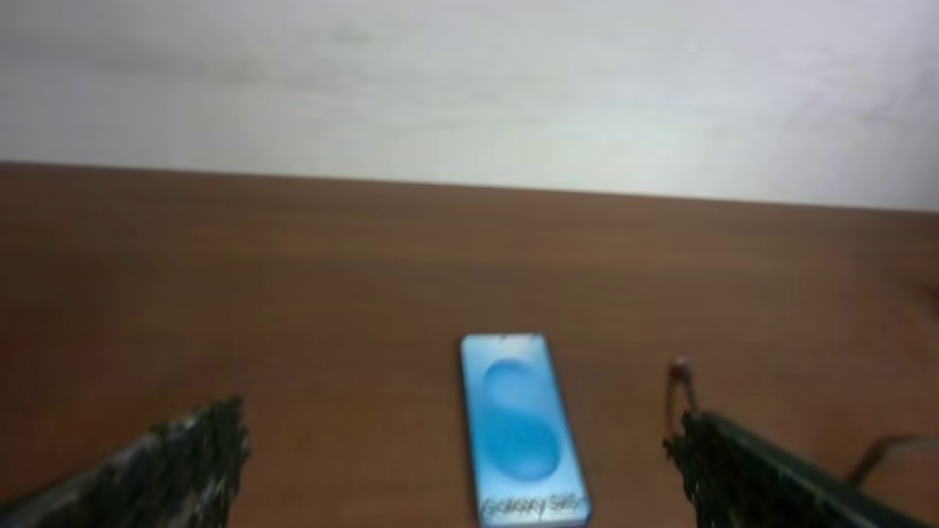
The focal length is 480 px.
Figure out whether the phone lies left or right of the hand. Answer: right
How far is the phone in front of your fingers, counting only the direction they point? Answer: 0.167 meters
